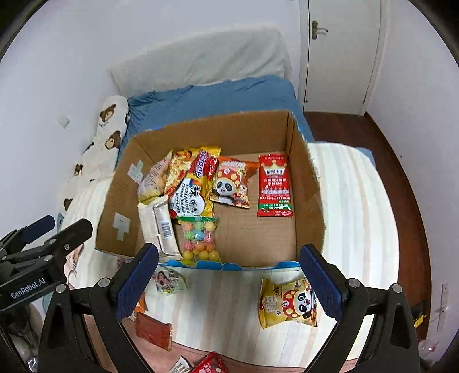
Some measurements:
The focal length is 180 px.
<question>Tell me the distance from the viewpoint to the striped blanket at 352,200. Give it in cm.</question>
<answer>Estimated at 27.9 cm.</answer>
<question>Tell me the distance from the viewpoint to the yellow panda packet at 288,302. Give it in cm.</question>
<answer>Estimated at 20.9 cm.</answer>
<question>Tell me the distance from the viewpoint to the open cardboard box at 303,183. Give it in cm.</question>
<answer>Estimated at 25.4 cm.</answer>
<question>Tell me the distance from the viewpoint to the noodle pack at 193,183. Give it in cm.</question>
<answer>Estimated at 32.4 cm.</answer>
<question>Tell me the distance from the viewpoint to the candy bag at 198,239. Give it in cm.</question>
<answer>Estimated at 28.8 cm.</answer>
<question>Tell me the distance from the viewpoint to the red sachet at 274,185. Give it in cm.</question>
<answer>Estimated at 32.0 cm.</answer>
